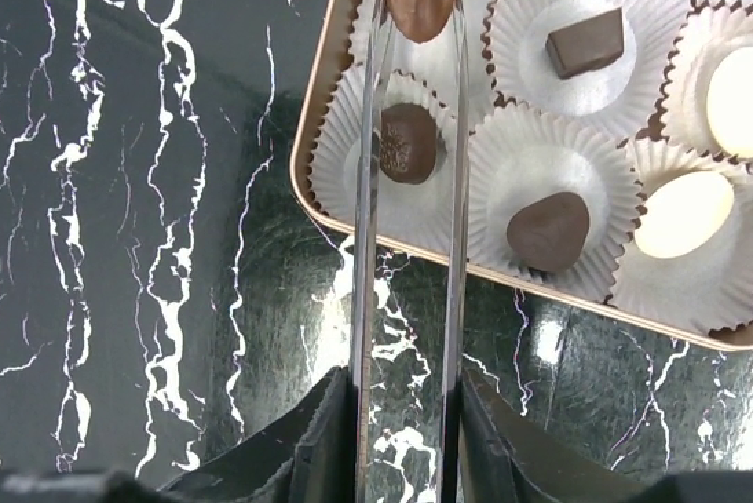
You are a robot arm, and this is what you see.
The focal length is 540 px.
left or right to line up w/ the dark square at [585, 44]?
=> right
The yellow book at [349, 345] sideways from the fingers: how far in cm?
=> There isn't a yellow book in this view.
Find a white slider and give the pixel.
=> I don't see a white slider.
